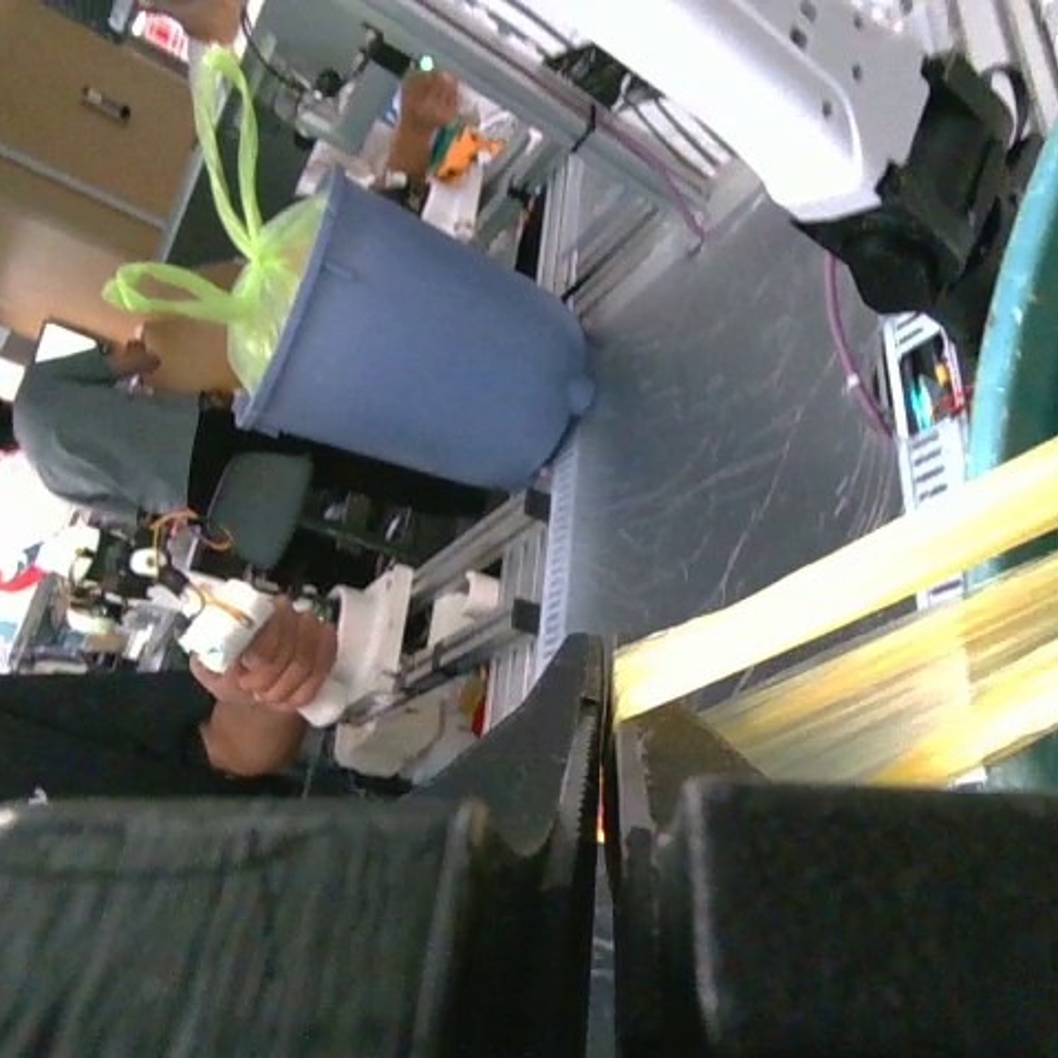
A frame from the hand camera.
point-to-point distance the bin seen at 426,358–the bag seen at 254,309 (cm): 15.4
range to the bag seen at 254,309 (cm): 73.4
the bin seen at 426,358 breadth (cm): 28.1
